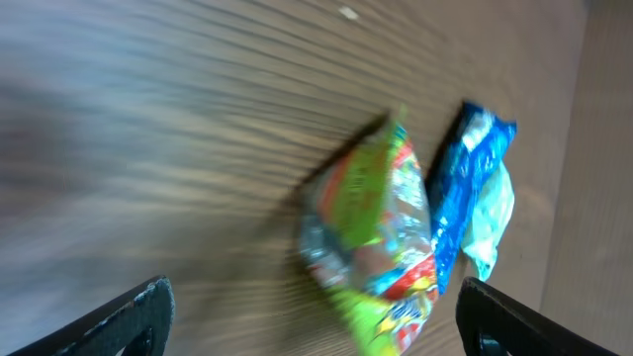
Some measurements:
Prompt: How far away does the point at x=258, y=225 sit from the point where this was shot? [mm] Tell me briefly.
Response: The range from the camera to the point at x=258, y=225 is 187 mm.

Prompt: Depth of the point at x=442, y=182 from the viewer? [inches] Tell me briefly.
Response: The range from the camera to the point at x=442, y=182 is 11.2 in.

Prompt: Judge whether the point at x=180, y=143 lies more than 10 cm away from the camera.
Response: yep

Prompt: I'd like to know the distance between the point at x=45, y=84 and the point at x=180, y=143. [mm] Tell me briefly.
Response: A string stretched from the point at x=45, y=84 to the point at x=180, y=143 would measure 54 mm.

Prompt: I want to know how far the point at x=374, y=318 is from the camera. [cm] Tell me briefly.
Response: The distance between the lens and the point at x=374, y=318 is 18.6 cm.

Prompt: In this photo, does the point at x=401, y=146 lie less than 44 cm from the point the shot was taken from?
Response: yep

